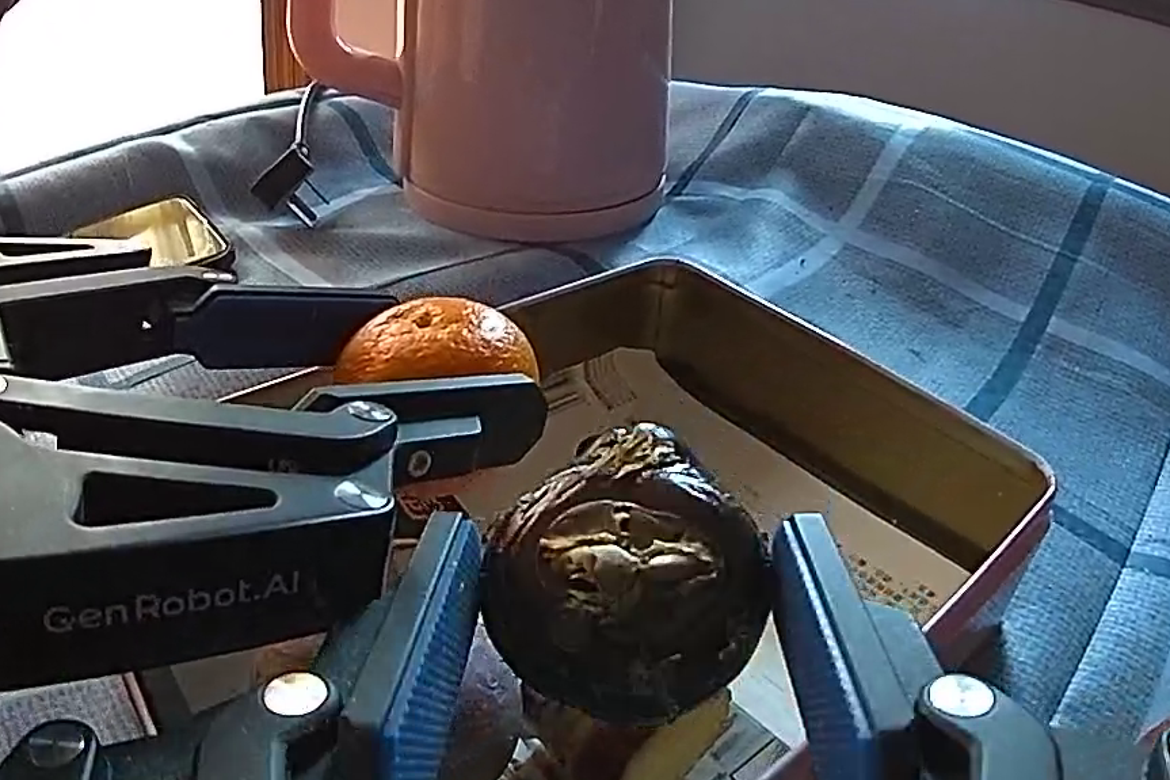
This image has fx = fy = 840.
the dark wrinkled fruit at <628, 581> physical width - 1.6 inches.
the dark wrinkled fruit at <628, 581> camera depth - 4.2 inches.
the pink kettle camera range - 14.4 inches.
